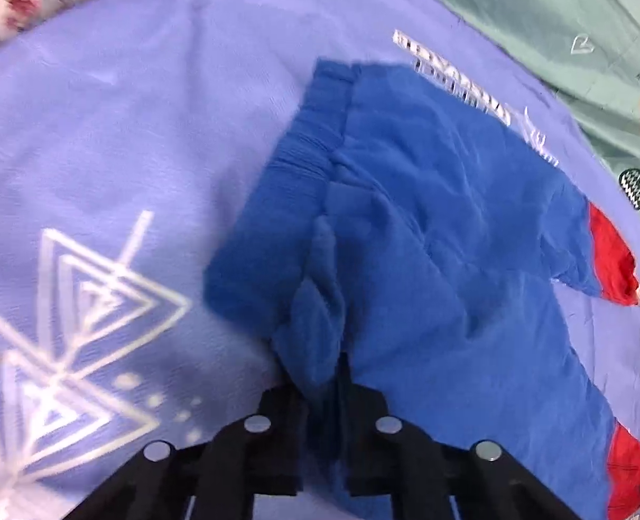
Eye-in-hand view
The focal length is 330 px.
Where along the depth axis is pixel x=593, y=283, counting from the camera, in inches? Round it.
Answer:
12
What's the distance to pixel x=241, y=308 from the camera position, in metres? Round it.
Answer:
0.14
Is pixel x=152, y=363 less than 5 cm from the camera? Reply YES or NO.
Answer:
NO.
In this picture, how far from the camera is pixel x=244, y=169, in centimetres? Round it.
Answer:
17
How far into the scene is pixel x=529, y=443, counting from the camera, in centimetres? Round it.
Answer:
17
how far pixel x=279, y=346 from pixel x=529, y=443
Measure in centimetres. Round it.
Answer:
19
